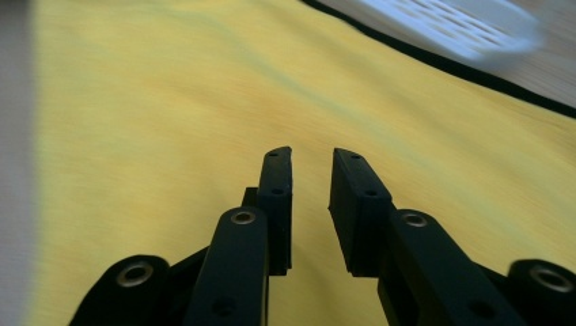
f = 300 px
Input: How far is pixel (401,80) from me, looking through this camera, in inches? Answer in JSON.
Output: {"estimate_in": 8}
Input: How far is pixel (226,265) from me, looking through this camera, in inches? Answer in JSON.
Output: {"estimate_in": 2}
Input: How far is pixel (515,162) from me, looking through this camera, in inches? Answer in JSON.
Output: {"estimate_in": 7}
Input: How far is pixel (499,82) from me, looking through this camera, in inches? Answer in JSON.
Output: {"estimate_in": 8}
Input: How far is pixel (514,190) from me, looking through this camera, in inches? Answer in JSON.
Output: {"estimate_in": 6}
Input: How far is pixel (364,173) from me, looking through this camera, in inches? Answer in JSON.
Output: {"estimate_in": 3}
